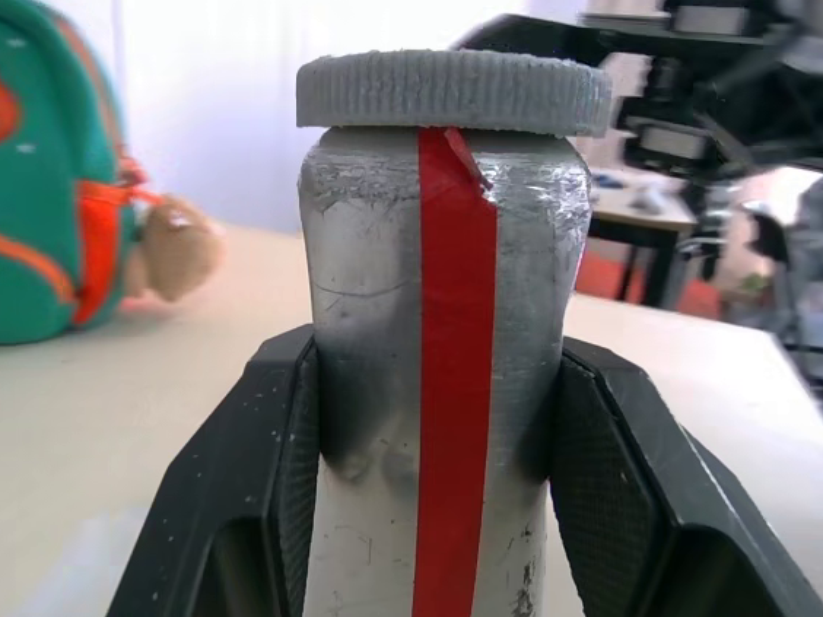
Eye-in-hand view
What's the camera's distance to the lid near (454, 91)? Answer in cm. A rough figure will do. ~7 cm
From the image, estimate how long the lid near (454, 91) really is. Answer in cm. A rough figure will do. ~4 cm
